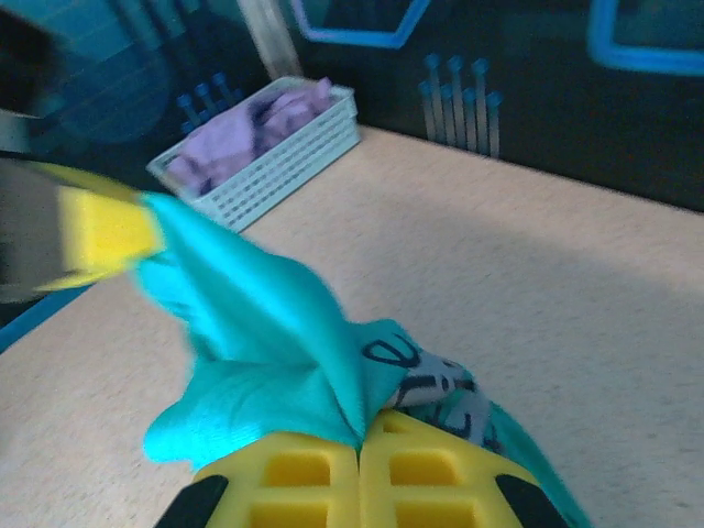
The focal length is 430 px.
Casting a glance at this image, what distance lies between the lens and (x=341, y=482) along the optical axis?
0.062 metres

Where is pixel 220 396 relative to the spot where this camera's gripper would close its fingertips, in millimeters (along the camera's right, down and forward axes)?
(-31, -6, 1)

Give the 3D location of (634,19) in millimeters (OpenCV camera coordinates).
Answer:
(248, -221, 377)

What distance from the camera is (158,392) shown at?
1.577 feet

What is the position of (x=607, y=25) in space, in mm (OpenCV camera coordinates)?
(236, -225, 395)

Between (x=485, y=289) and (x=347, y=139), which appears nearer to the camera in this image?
(x=485, y=289)

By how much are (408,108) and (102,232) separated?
1.854 ft

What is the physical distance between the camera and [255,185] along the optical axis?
615 millimetres

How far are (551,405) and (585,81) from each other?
12.92 inches

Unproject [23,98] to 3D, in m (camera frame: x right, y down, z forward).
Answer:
(-0.155, -0.080, 0.200)

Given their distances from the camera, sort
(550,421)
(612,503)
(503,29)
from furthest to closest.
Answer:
1. (503,29)
2. (550,421)
3. (612,503)

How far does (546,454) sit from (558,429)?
24mm

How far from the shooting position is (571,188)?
51.4 cm

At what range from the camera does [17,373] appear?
56.8 cm

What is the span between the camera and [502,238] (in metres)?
0.493

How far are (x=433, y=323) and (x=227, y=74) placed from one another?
0.588 meters

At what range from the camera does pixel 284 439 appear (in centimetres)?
7.5

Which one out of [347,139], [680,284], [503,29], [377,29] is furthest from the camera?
[347,139]

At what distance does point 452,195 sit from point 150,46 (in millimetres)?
514

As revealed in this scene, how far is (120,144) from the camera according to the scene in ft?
2.234

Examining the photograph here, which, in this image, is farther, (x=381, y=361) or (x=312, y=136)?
(x=312, y=136)

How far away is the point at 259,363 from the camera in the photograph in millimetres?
105

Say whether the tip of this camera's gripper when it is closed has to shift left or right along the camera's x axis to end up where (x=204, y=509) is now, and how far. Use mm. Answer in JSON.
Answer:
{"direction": "left", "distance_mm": 21}

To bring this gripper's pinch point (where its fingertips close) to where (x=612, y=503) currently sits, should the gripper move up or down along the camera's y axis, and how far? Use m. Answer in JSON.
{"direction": "down", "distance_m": 0.131}

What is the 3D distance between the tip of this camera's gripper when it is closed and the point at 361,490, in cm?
3.3

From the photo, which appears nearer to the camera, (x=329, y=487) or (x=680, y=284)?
(x=329, y=487)
